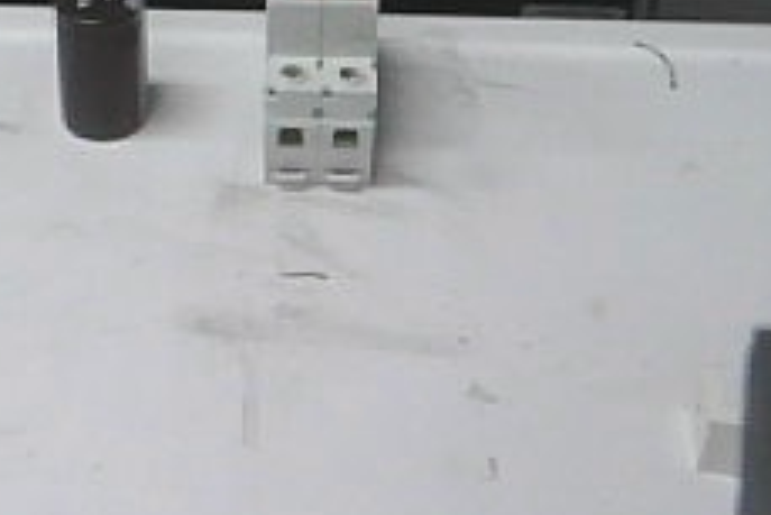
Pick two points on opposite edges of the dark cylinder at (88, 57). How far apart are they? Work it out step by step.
Physical span ≈ 2.9 cm
Edges: (57, 59), (145, 55)
Span in the image = √((145 − 57)² + (59 − 55)²) = 88 px
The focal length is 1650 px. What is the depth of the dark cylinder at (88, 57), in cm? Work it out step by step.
Depth = focal length × physical span / span in the image = 1650 × 2.9 / 88 = 54.4 cm
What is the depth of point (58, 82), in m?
0.584
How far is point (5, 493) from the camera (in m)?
0.447
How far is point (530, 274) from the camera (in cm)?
51.2
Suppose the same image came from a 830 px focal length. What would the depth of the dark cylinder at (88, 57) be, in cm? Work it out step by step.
Depth = focal length × physical span / span in the image = 830 × 2.9 / 88 = 27.4 cm
